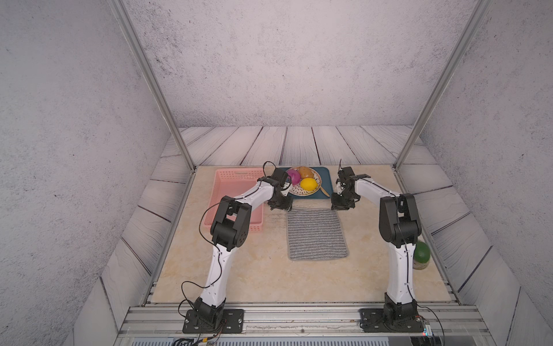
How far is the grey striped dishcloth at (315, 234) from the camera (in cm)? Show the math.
Endpoints: (287, 234), (343, 234)
Actual size ~ 24.5 cm
Size in pixels = 343 - 287 = 56 px
Focal length ~ 220 px
Distance from the camera = focal length * actual size / size in pixels = 220 * 24.5 / 56 = 96.2 cm
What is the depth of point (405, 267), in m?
0.616
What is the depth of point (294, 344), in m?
0.709
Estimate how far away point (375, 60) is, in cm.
85.2
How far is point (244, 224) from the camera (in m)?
0.607
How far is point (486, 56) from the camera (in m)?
0.720
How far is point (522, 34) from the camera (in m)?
0.613
